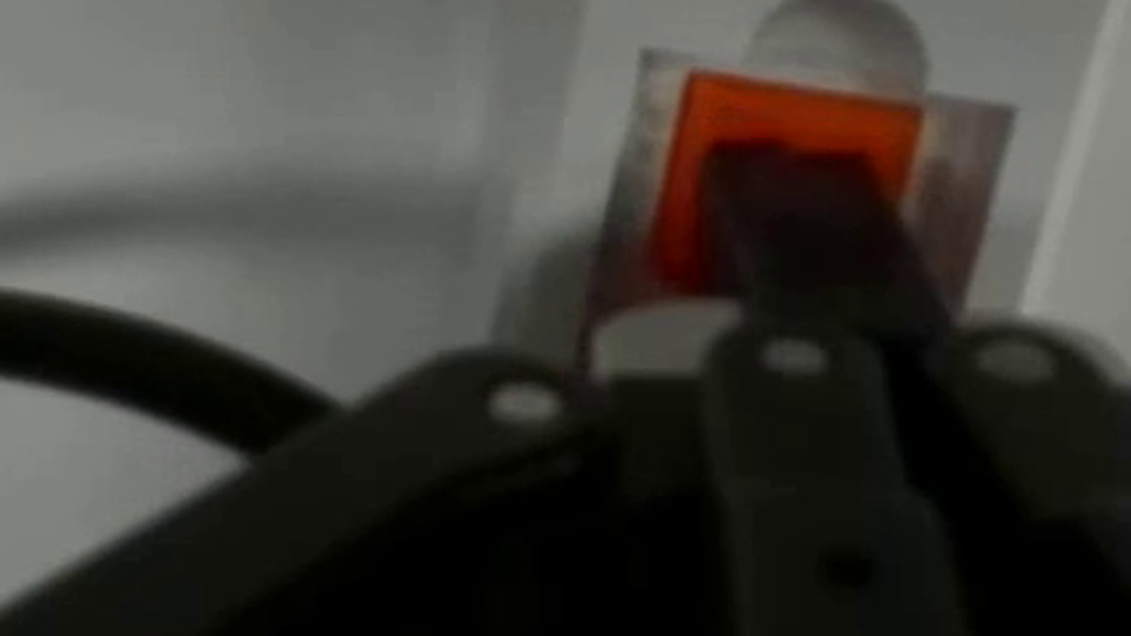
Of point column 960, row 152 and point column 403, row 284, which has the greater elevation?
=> Point column 960, row 152
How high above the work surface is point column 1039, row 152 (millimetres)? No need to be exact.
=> 40 millimeters
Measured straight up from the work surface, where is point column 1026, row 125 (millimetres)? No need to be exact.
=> 39 millimeters
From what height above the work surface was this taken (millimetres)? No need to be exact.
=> 200 millimeters
